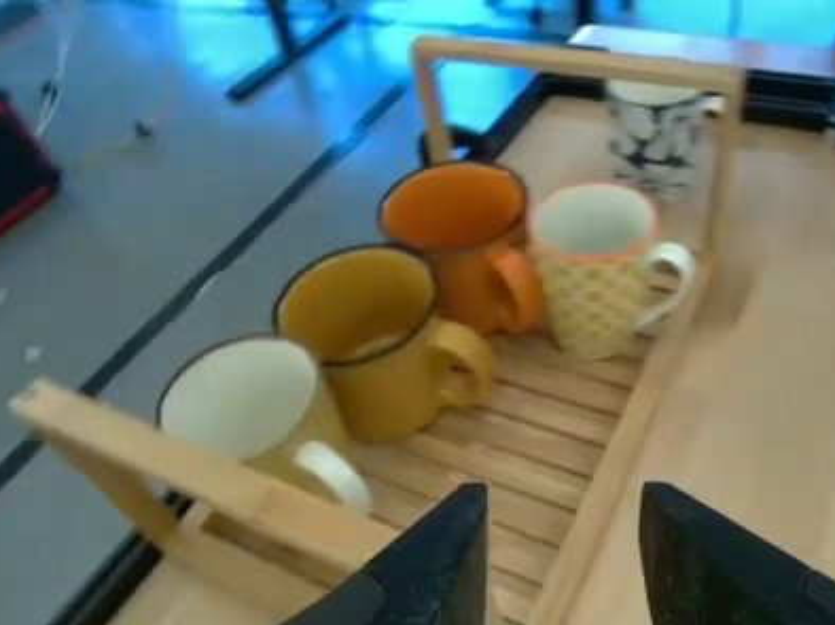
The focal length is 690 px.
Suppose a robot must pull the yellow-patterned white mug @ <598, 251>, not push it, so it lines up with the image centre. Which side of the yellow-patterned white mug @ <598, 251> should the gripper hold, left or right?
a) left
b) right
a

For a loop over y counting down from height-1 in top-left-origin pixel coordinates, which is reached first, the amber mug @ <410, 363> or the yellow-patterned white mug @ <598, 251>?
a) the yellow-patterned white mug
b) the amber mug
b

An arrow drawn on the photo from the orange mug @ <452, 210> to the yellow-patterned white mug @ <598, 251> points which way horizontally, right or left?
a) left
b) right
b

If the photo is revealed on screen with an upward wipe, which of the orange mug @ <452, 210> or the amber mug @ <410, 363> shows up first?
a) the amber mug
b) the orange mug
a

